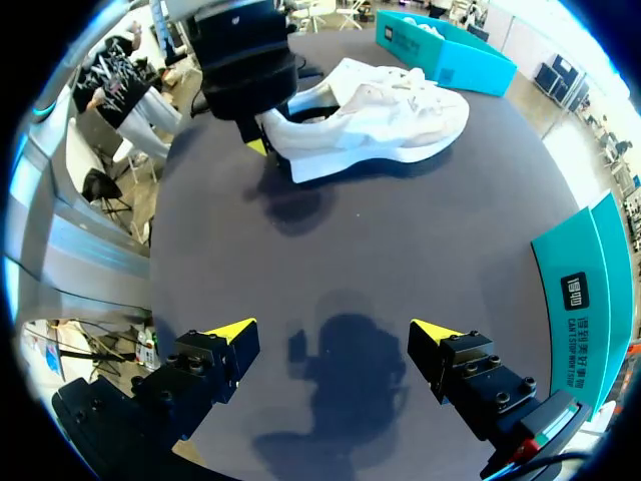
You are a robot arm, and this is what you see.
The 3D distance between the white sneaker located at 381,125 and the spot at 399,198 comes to 10 centimetres.
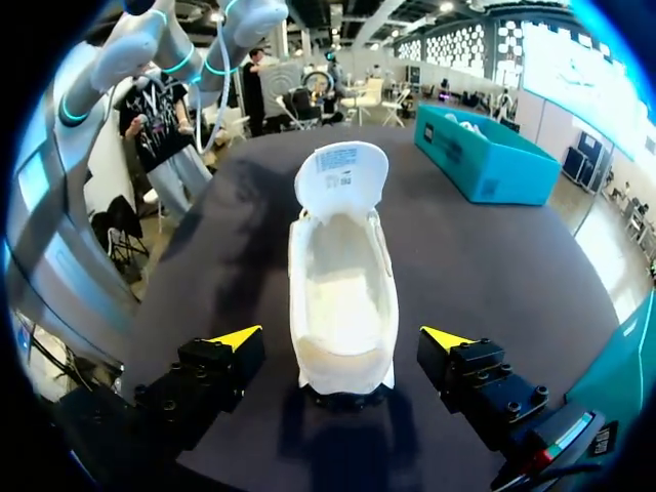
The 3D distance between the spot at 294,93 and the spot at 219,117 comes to 235 centimetres.
